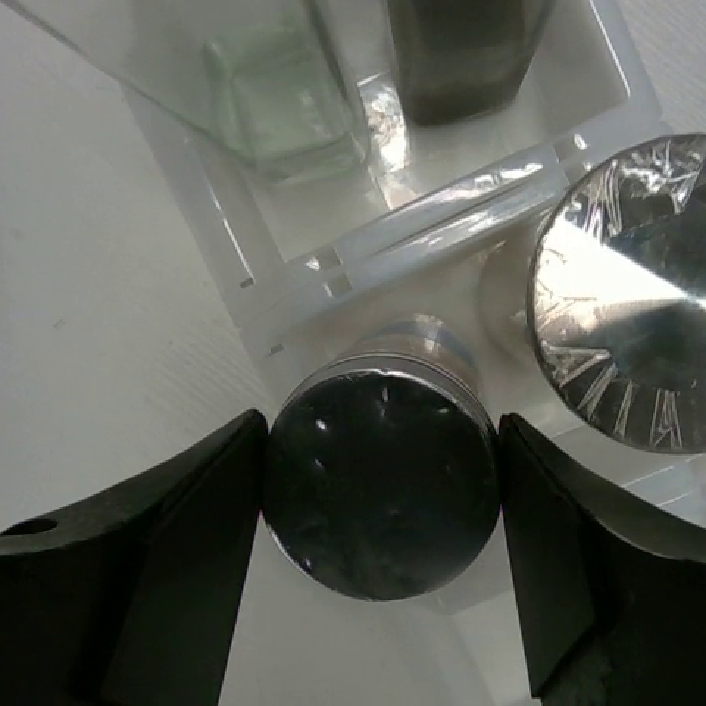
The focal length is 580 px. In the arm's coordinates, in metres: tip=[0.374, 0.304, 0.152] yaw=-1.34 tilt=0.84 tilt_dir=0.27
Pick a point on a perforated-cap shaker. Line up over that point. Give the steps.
Perforated-cap shaker: at (381, 493)
Going straight down, the gripper lands at: (383, 425)
Offset right in the image ≈ 0.001 m
Offset up in the image ≈ -0.012 m
Image right, in the arm's axes = (cos(yaw), sin(yaw)) = (cos(-1.34), sin(-1.34)) = (0.229, -0.973)
Image up, in the arm's axes = (-sin(yaw), cos(yaw)) = (0.973, 0.229)
Move = offset right * image right + offset up * image up = 0.001 * (0.229, -0.973) + (-0.012) * (0.973, 0.229) = (-0.011, -0.004) m
New position = tip + move = (0.374, 0.304) + (-0.011, -0.004) = (0.363, 0.300) m
Distance to move = sqrt((-0.011)^2 + (-0.004)^2) = 0.012 m
Already lined up (within 0.02 m)? 0.012 < 0.02, so yes
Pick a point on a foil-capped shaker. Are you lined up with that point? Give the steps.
Foil-capped shaker: at (687, 287)
Going straight down, the gripper lands at: (383, 425)
Offset right in the image ≈ 0.065 m
Offset up in the image ≈ 0.034 m
Image right, in the arm's axes = (cos(yaw), sin(yaw)) = (cos(-1.34), sin(-1.34)) = (0.229, -0.973)
Image up, in the arm's axes = (-sin(yaw), cos(yaw)) = (0.973, 0.229)
Move = offset right * image right + offset up * image up = 0.065 * (0.229, -0.973) + 0.034 * (0.973, 0.229) = (0.048, -0.055) m
New position = tip + move = (0.374, 0.304) + (0.048, -0.055) = (0.422, 0.249) m
Distance to move = sqrt(0.048^2 + (-0.055)^2) = 0.073 m
Lined up (within 0.02 m)? 0.073 >= 0.02, so no
